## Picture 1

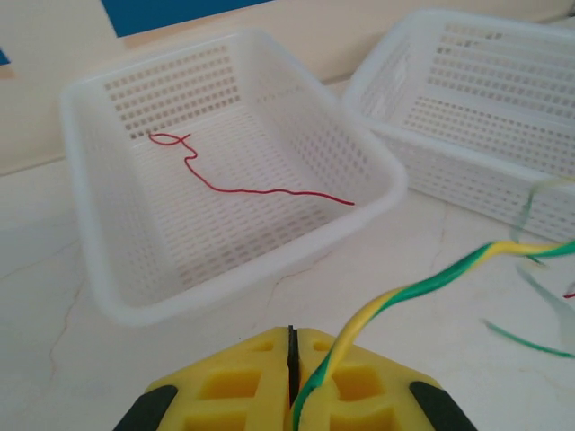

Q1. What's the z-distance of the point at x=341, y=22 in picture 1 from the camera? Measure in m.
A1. 0.519 m

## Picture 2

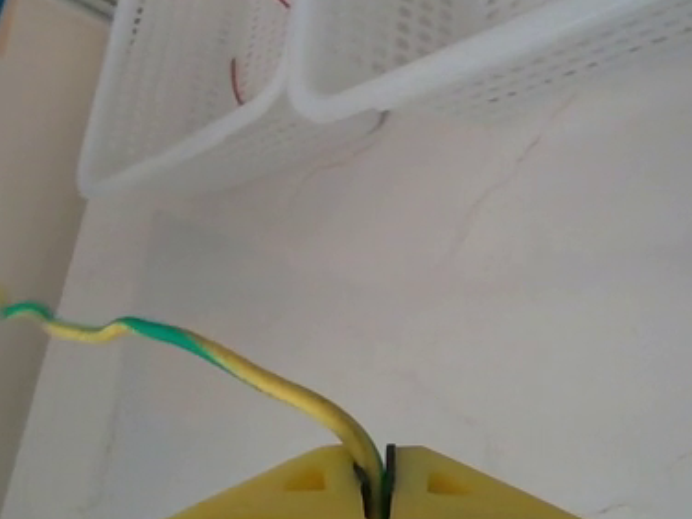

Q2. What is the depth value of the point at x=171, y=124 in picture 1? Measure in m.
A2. 0.496 m

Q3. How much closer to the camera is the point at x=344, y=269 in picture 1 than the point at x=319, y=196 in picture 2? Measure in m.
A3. 0.131 m

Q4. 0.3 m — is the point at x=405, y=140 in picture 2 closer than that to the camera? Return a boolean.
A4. false

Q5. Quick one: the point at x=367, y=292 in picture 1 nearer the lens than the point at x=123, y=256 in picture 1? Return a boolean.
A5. false

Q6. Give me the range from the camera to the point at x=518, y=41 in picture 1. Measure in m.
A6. 0.429 m

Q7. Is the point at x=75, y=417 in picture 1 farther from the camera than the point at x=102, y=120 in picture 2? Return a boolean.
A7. false

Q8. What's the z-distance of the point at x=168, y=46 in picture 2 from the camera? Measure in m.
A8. 0.585 m

